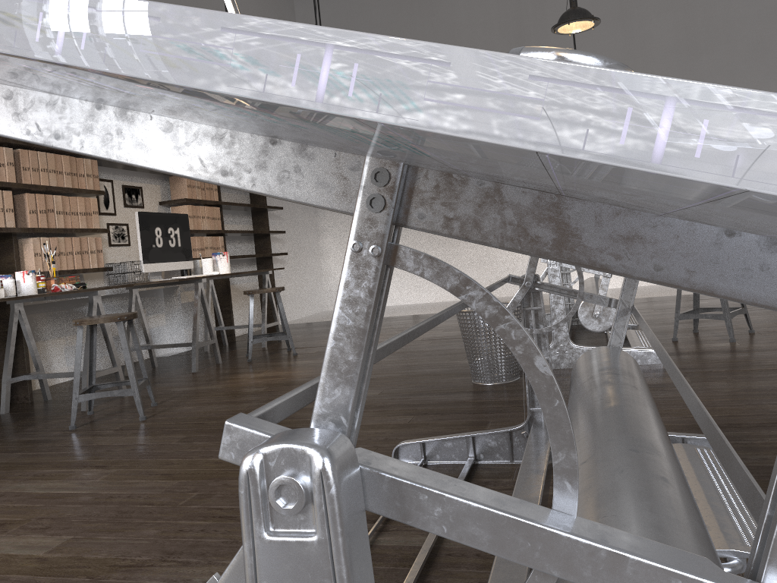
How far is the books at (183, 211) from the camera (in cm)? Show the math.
Opposite edges: (189, 205), (189, 229)
True size: about 20.9 cm
Apparent size = 229 - 205 = 24 px
Focal length: about 670 px
Depth = focal length * true size / apparent size = 670 * 20.9 / 24 = 583.5 cm
